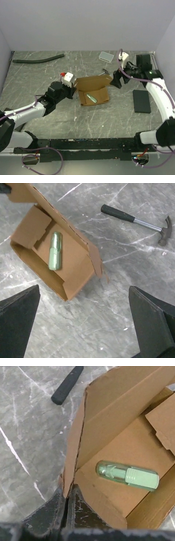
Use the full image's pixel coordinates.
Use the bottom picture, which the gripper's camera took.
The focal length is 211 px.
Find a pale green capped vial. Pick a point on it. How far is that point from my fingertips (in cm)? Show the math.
Where the fingertips would meet: at (70, 487), depth: about 14.9 cm
Pale green capped vial: at (127, 475), depth: about 26.3 cm
Ahead = object depth - fingertip depth = 26.3 - 14.9 = 11.4 cm
Right of the fingertips: about 6.7 cm
Down from the fingertips: about -0.1 cm
Straight-line distance = sqrt(ahead^2 + right^2 + down^2) = sqrt(11.4^2 + 6.7^2 + (-0.1)^2) = 13.2 cm
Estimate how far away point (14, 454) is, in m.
0.279
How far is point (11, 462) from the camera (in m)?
0.275
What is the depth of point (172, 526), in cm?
27.8
